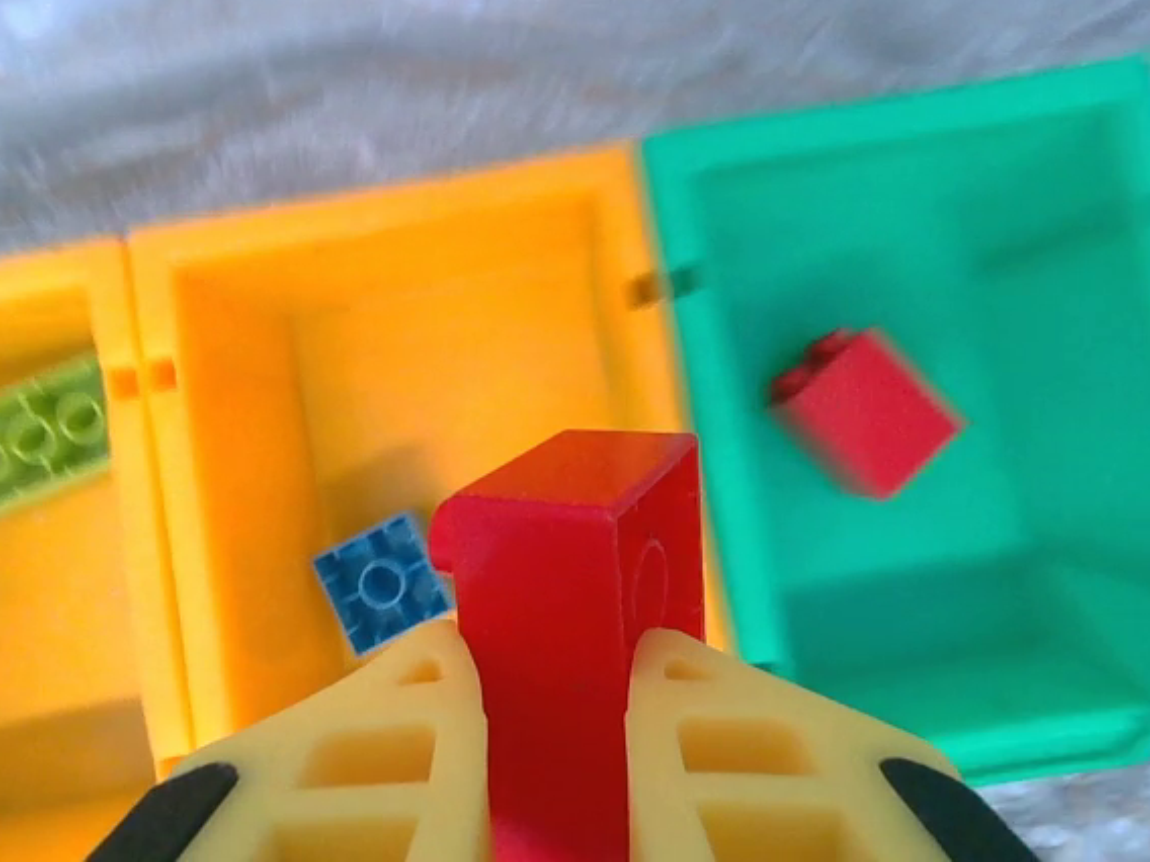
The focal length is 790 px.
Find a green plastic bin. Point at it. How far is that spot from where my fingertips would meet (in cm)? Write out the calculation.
Where the fingertips would meet: at (556, 676), depth ≈ 9.3 cm
Green plastic bin: at (1001, 610), depth ≈ 24.6 cm
Forward = object depth − fingertip depth = 24.6 − 9.3 = 15.3 cm
Right of the fingertips ≈ 14.1 cm
Down from the fingertips ≈ 3.8 cm
Straight-line distance = √(forward² + right² + down²) = √(15.3² + 14.1² + 3.8²) = 21.2 cm
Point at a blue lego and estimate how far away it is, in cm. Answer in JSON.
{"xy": [379, 579], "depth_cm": 22.9}
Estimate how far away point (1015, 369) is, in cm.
23.7
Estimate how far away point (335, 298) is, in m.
0.240
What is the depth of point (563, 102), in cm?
26.3
